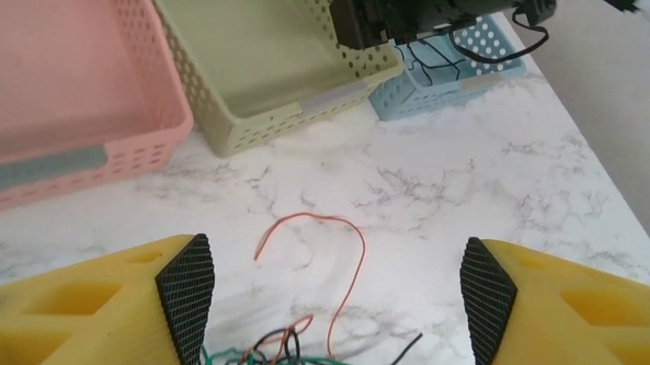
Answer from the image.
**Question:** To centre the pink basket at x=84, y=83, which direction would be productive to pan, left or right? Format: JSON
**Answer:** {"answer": "left"}

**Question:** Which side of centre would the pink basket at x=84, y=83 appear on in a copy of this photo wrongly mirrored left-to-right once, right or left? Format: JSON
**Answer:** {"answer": "right"}

